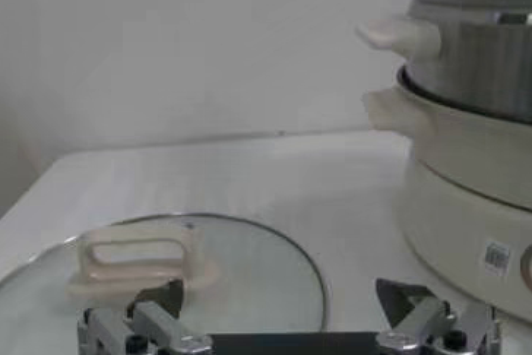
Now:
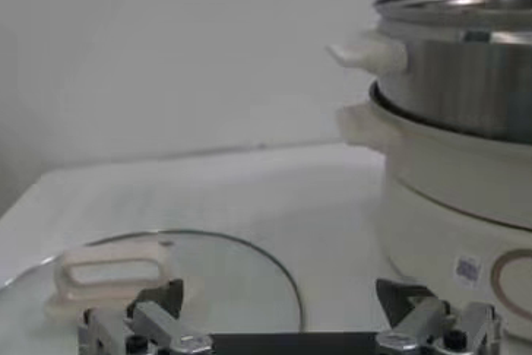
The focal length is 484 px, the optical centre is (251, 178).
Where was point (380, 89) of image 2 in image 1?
[409, 73]
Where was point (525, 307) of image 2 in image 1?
out of view
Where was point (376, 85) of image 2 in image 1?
[404, 69]
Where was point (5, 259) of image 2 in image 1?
[26, 238]
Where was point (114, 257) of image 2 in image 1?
[137, 238]
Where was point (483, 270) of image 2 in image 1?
[512, 259]
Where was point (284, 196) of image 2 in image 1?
[304, 183]
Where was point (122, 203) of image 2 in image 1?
[141, 187]
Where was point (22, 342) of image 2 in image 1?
[45, 320]
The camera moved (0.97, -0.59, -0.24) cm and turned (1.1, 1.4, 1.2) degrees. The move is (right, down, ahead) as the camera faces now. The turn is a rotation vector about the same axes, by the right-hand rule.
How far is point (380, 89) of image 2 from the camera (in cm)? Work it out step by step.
Same point in image 1: (409, 73)
Lens distortion: small
With the camera's turn undone = (409, 73) rotated by (-1.1, -1.4, -1.2) degrees = (393, 80)
Parallax in x = 393 − 380 = 13 px
Pixels from centre = 393 − 251 = 142 px
Depth = (focal length × move right − pixels from centre × move ahead) ÷ parallax = (484 × 0.97 − 142 × (-0.24)) ÷ 13 = (469.48 − (-34.08)) ÷ 13 = 503.56 ÷ 13 = 38.7 cm
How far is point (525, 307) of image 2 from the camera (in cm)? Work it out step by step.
Same point in image 1: out of view, so can't triangulate
Depth ≈ 30.1 cm
